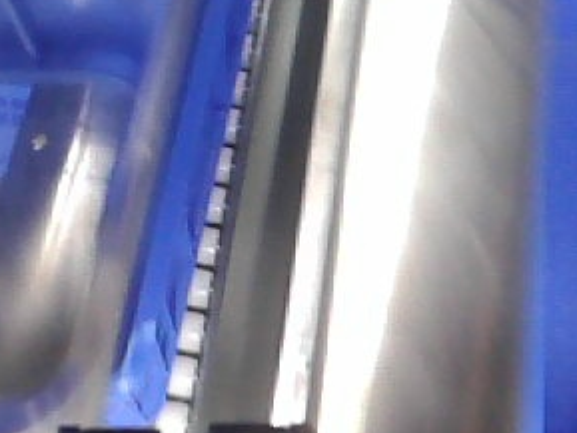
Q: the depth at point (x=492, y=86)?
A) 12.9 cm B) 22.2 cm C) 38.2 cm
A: B
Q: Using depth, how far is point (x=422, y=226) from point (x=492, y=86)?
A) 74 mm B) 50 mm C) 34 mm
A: C
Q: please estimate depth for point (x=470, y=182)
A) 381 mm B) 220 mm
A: B
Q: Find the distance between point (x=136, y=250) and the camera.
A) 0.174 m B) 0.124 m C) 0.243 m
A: C
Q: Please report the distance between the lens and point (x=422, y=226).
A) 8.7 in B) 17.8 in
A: A
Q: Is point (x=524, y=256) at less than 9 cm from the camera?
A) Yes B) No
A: B
